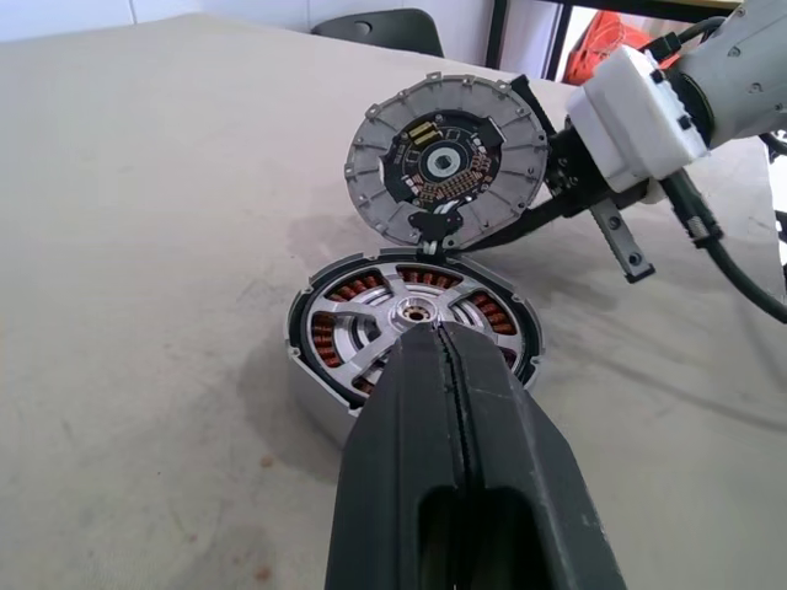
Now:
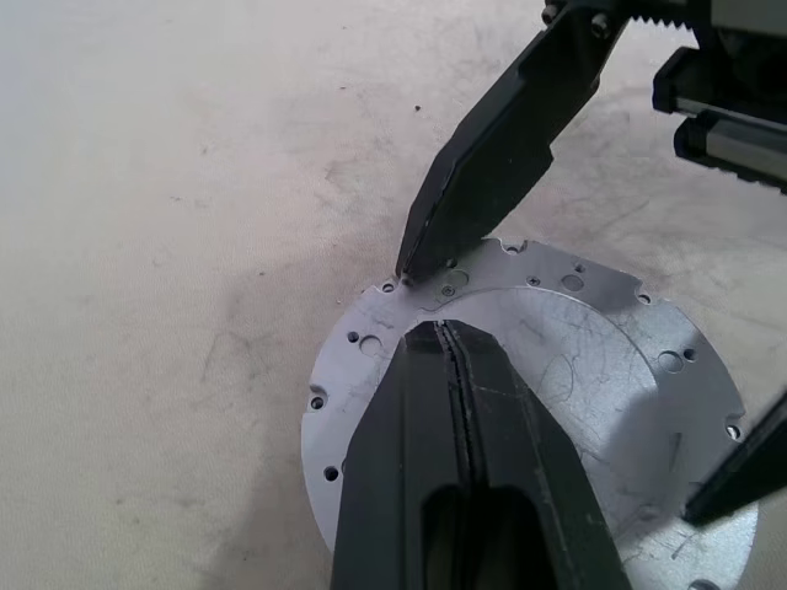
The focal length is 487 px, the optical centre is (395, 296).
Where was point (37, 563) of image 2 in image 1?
[125, 361]
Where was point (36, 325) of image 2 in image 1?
[154, 259]
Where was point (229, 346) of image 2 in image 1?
[269, 288]
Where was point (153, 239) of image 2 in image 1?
[237, 234]
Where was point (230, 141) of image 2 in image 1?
[298, 199]
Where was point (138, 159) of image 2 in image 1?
[238, 197]
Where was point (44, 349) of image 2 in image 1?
[156, 271]
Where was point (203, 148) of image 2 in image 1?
[280, 199]
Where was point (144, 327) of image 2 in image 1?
[220, 272]
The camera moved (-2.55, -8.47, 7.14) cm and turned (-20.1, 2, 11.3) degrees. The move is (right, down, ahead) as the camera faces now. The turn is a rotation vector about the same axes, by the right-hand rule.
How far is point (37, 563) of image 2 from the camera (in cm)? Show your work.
Same point in image 1: (125, 361)
Lens distortion: small
Corrected for the turn = (125, 361) rotated by (20.1, -2, -11.3) degrees = (105, 244)
Shift in y = 244 - 563 = -319 px
Pixels from centre = 244 - 296 = -52 px
Depth = (focal length * move down - pixels from centre * move ahead) / shift = (487 * (-8.47) - (-52) * 7.14) / (-319) = (-4124.89 - (-371.28)) / (-319) = -3753.61 / (-319) = 11.8 cm
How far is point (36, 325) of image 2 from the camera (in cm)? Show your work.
Same point in image 1: (154, 259)
Lens distortion: small
Corrected for the turn = (154, 259) rotated by (20.1, -2, -11.3) degrees = (92, 131)
Shift in y = 131 - 325 = -194 px
Pixels from centre = 131 - 296 = -165 px
Depth = (focal length * move down - pixels from centre * move ahead) / shift = (487 * (-8.47) - (-165) * 7.14) / (-194) = (-4124.89 - (-1178.1)) / (-194) = -2946.79 / (-194) = 15.2 cm
